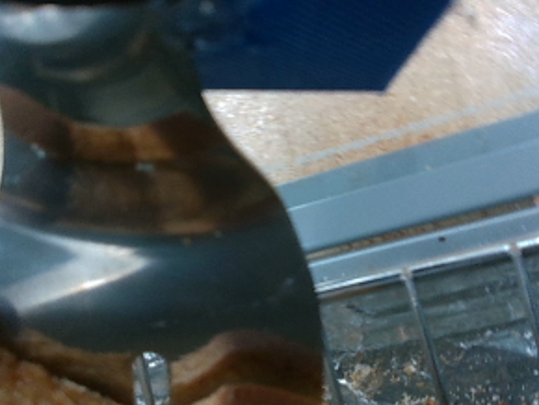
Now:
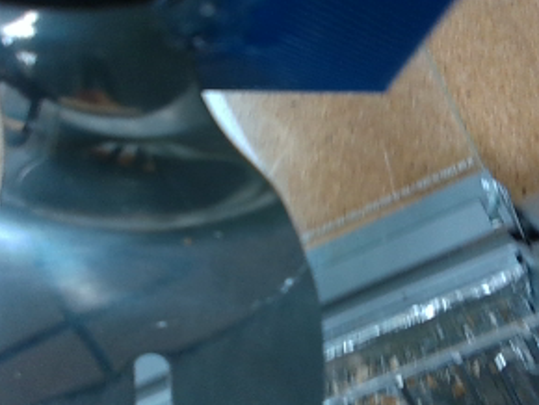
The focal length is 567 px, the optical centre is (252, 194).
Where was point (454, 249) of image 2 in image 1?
[526, 194]
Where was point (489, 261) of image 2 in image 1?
out of view
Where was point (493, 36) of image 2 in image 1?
out of view
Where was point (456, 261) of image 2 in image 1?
[526, 204]
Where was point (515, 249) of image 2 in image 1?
out of view
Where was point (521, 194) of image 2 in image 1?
out of view
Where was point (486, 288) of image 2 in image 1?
out of view
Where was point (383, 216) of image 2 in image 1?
[432, 138]
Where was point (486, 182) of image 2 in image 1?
out of view
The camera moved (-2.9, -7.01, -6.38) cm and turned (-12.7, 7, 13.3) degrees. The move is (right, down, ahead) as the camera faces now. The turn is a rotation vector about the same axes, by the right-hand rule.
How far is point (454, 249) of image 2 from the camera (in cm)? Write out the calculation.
Same point in image 1: (526, 194)
Lens distortion: small
Without the rotation = (526, 194) rotated by (12.7, -7, -13.3) degrees = (432, 15)
Parallax in y = 15 - 249 = -234 px
Pixels from centre = 15 - 194 = -179 px
Depth = (focal length * move down - pixels from centre * move ahead) / parallax = (567 * (-7.01) - (-179) * (-6.38)) / (-234) = (-3974.67 - 1142.02) / (-234) = -5116.69 / (-234) = 21.9 cm
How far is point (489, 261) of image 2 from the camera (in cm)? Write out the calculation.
Same point in image 1: out of view, so can't triangulate
Depth by eye ≈ 21.0 cm
